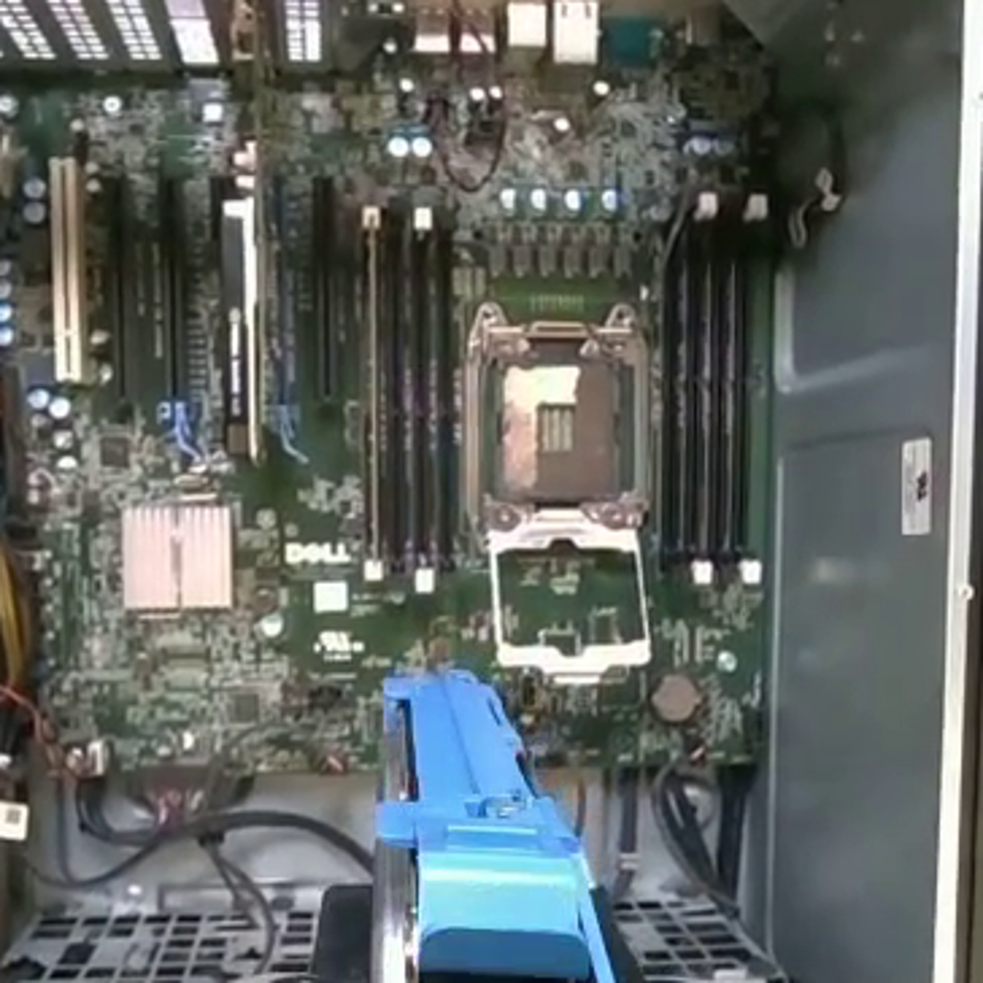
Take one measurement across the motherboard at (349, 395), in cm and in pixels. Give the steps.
Real size ≈ 30.7 cm
Edges: (11, 404), (764, 386)
Size in the image = √((764 - 11)² + (404 - 386)²) = 753 px
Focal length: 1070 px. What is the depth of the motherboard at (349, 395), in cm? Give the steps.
Depth = focal length · real size / size in the image = 1070 · 30.7 / 753 = 43.6 cm
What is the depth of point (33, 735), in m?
0.414
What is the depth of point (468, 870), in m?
0.115
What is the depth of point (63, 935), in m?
0.435
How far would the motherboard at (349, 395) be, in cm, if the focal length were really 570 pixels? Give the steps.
Depth = focal length · real size / size in the image = 570 · 30.7 / 753 = 23.2 cm
